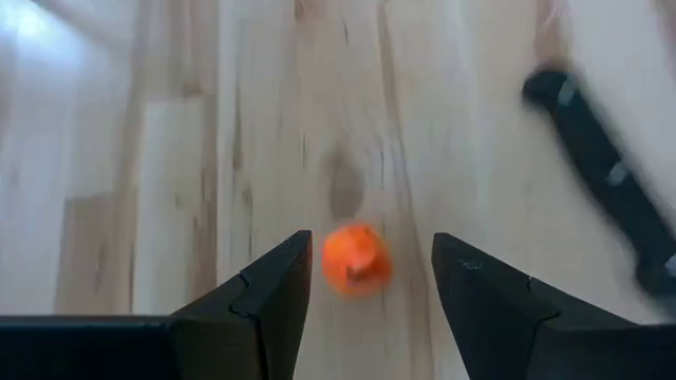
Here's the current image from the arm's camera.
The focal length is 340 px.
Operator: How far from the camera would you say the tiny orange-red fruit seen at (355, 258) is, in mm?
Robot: Around 130mm.
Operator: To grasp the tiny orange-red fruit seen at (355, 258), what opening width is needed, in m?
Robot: 0.028m, roughly.
